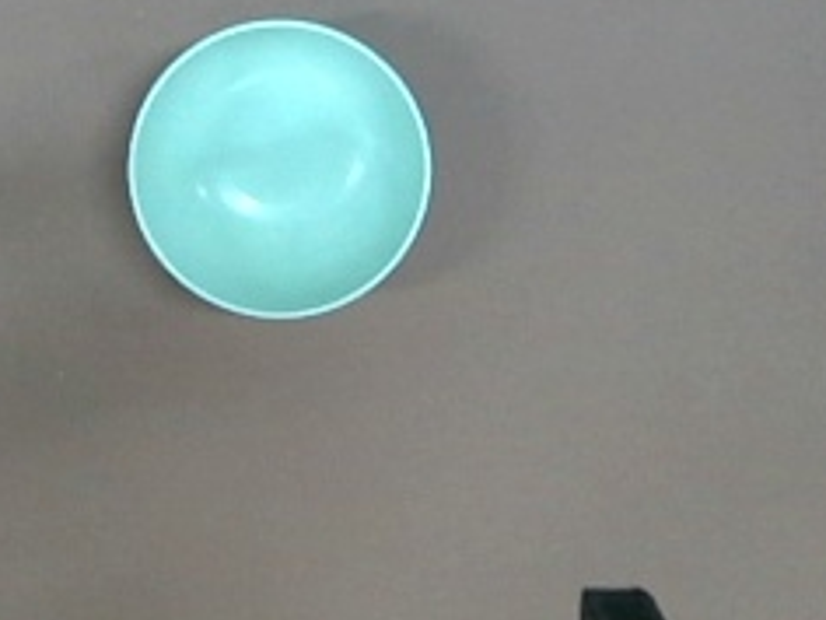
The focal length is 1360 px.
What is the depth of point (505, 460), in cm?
67.1
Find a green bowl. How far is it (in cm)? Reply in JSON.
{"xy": [281, 155], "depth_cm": 64.9}
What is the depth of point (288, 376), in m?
0.67
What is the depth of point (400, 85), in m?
0.62
